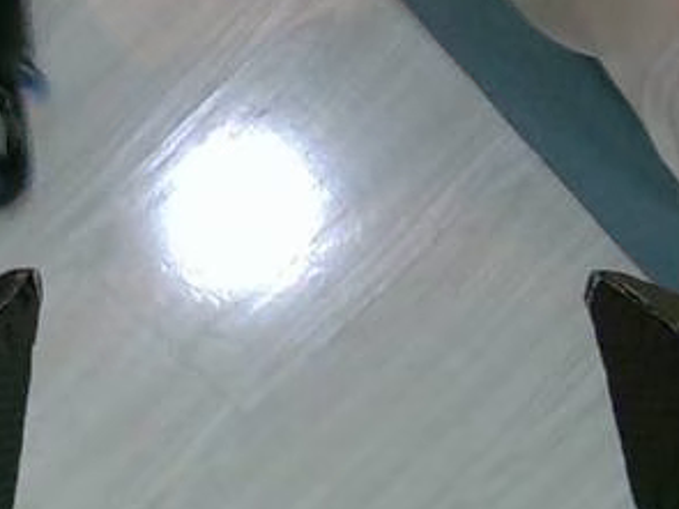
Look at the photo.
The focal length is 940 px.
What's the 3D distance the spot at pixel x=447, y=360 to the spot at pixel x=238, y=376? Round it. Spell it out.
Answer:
Fifteen centimetres.
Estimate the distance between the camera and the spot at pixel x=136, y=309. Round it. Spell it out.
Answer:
Sixty-five centimetres.
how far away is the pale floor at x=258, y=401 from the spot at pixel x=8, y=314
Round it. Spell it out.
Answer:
Sixty centimetres.
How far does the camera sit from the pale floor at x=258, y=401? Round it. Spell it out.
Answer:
Sixty-nine centimetres.
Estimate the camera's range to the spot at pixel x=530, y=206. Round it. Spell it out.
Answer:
Sixty-eight centimetres.
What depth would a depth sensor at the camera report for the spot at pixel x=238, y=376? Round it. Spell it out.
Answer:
Sixty-eight centimetres.
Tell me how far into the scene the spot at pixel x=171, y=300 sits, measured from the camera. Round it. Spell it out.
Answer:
Sixty-five centimetres.
